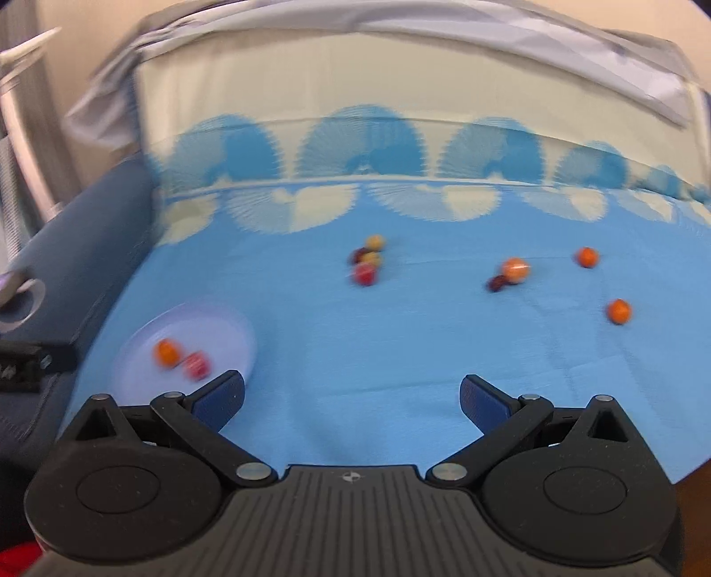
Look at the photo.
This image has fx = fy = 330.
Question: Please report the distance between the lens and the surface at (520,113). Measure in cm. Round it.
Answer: 60

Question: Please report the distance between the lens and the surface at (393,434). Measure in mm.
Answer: 307

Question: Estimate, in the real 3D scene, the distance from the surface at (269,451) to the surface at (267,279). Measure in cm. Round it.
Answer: 28

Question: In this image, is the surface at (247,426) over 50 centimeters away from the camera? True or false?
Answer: False

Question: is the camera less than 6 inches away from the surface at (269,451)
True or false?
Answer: False

